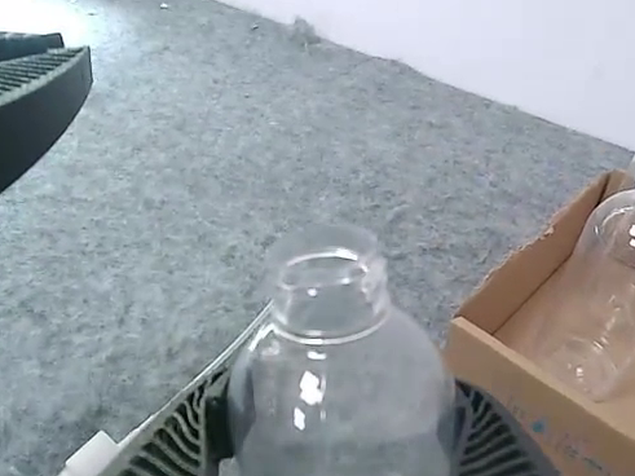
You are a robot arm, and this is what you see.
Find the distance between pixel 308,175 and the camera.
39.3 cm.
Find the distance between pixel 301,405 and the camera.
11.3 cm.
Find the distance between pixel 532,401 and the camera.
21.4 cm.
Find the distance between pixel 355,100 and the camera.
47.4 cm.
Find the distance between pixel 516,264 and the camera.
26.3 cm.
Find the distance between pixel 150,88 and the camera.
47.8 cm.
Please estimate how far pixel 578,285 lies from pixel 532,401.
6.2 cm.
